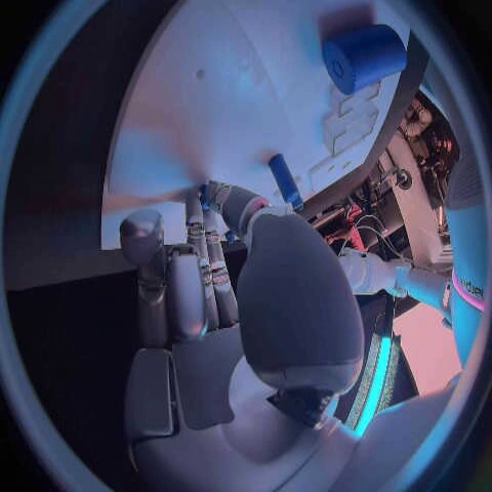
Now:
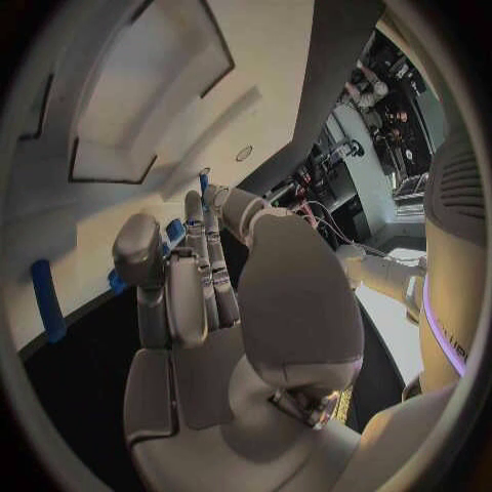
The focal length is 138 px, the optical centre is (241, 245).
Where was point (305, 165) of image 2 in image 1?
[362, 188]
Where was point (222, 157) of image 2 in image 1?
[339, 163]
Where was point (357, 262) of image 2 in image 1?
[404, 273]
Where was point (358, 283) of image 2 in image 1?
[403, 293]
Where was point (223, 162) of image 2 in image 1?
[337, 167]
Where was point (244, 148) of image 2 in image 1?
[346, 162]
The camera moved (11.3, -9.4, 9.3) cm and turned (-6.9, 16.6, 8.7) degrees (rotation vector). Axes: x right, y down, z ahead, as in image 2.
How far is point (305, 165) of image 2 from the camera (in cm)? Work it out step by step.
Match in image 1: (362, 188)
Lens distortion: too large to triangulate
Depth ~ 54.4 cm
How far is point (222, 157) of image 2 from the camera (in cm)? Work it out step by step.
Match in image 1: (339, 163)
Lens distortion: too large to triangulate
Depth ~ 12.7 cm
